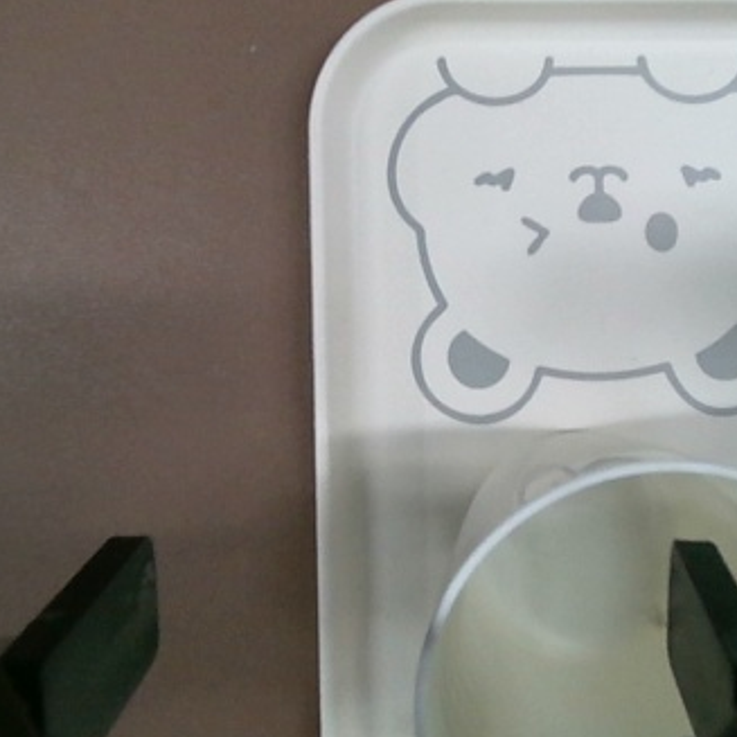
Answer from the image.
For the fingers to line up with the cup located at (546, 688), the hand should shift 2.9cm to the right.
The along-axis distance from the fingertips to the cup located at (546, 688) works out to 3.6cm.
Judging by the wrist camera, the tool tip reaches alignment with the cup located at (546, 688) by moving down.
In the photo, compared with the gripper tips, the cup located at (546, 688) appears lower.
